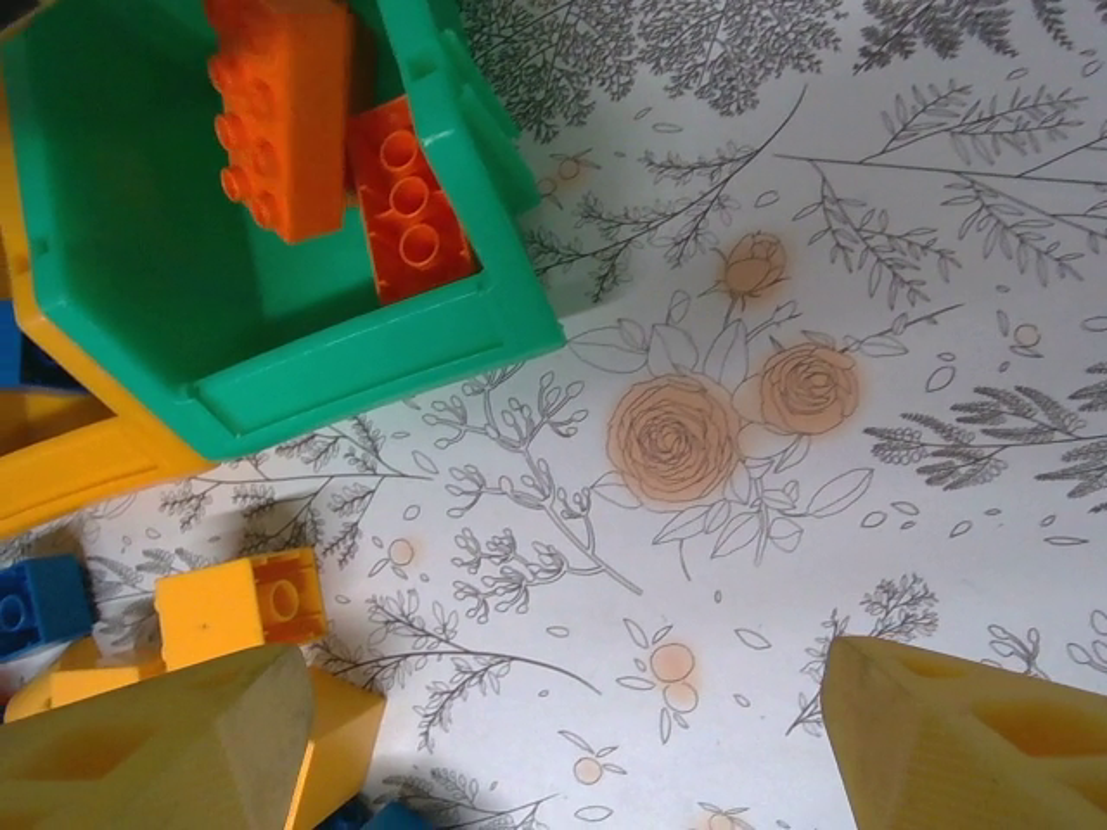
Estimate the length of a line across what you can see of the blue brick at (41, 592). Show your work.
Physical size ≈ 3.1 cm
Edge pixels: (37, 559), (49, 643)
Size in pixels = √((49 - 37)² + (643 - 559)²) = 85 px
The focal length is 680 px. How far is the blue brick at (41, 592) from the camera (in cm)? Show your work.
Depth = focal length · physical size / size in pixels = 680 · 3.1 / 85 = 24.8 cm
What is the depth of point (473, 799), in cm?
21.2
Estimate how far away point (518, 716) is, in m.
0.210
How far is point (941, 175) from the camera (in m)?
0.186
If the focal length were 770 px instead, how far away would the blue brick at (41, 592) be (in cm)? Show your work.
Depth = focal length · physical size / size in pixels = 770 · 3.1 / 85 = 28.1 cm
